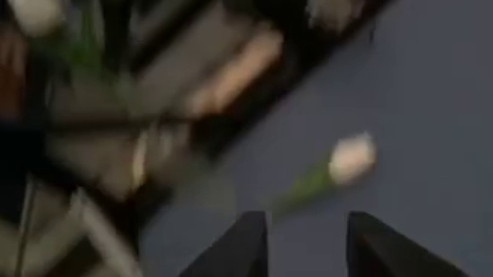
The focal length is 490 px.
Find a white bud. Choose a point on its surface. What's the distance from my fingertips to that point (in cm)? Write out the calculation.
Where the fingertips would meet: pixel (311, 230), depth ≈ 10.9 cm
White bud: pixel (355, 152), depth ≈ 49.0 cm
Ahead = object depth − fingertip depth = 49.0 − 10.9 = 38.1 cm
Right of the fingertips ≈ 8.1 cm
Down from the fingertips ≈ -1.3 cm
Distance = √(ahead² + right² + down²) = √(38.1² + 8.1² + (-1.3)²) = 39.0 cm
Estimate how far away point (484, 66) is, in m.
0.474
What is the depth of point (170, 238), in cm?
64.8
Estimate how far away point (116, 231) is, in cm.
68.2
